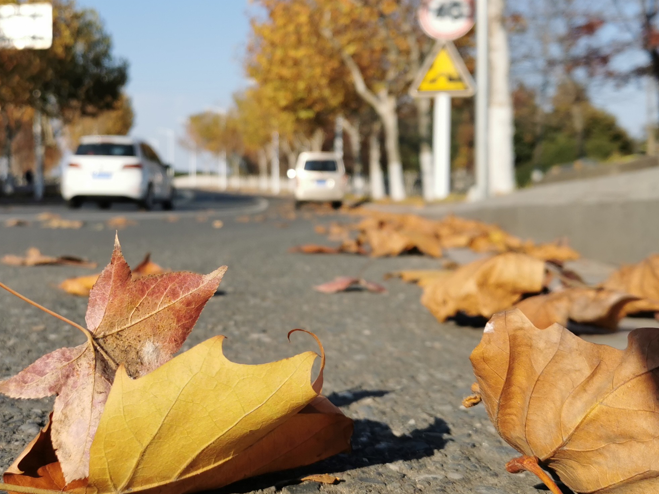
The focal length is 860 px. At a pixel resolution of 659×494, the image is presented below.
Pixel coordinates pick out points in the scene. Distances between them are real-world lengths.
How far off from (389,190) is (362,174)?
4550 mm

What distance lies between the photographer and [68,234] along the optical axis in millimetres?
7915

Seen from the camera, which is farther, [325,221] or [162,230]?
[325,221]

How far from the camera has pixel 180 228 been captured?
946cm

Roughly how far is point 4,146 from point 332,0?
31437mm

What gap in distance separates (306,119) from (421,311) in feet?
134

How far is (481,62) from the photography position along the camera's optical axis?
33.4 feet

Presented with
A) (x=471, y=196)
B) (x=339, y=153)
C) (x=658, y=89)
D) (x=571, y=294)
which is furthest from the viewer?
(x=339, y=153)

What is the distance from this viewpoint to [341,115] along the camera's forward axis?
38.7 m

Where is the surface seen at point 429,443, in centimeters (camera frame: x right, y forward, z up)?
(16, 150, -33)

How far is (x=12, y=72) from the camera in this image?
34.2 meters

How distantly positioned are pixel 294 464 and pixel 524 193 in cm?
648

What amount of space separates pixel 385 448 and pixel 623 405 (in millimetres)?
479

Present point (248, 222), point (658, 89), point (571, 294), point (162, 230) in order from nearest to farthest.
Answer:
point (571, 294)
point (162, 230)
point (248, 222)
point (658, 89)

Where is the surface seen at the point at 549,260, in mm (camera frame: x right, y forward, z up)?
(1022, 4196, -59)

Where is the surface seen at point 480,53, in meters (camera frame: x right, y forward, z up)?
(1.67, 9.77, 2.17)

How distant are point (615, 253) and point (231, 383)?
399 cm

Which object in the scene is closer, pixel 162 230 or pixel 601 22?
pixel 162 230

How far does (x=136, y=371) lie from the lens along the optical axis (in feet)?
3.38

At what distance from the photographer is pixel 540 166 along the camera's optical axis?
2085 inches

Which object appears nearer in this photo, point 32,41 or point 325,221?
point 325,221

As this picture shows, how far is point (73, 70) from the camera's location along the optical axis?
40.6 m

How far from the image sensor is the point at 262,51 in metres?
33.9
